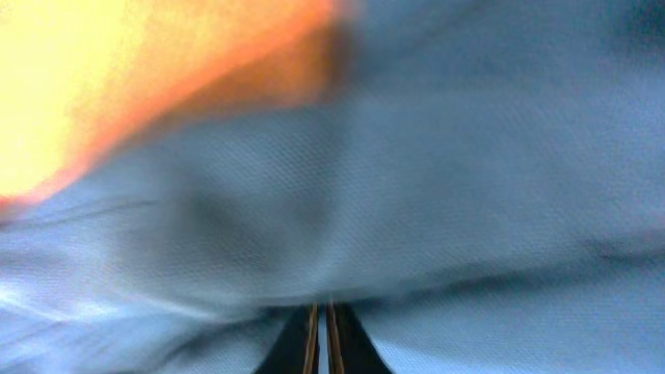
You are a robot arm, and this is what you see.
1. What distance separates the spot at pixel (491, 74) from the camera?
90 millimeters.
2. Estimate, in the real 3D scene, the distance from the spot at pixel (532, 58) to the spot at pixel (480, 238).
50 millimeters.
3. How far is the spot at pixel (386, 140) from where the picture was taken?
98 millimeters.
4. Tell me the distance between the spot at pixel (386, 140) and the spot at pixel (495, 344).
71 millimeters.
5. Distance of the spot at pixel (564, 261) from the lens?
96 millimeters.
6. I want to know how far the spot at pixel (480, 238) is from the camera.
99 millimeters.
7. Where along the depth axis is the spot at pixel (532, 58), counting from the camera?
86 millimeters.
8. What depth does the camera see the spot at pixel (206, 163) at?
111 millimeters.
